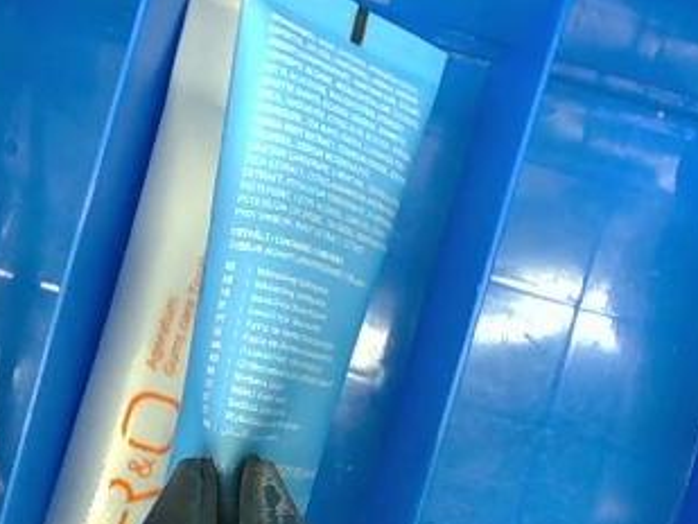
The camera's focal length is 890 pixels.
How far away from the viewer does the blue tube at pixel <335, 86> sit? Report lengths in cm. 14.2 cm
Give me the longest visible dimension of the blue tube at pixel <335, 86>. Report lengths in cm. 7.6 cm
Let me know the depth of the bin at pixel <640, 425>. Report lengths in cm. 23.8 cm
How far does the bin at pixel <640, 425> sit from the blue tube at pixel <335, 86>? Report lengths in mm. 146 mm
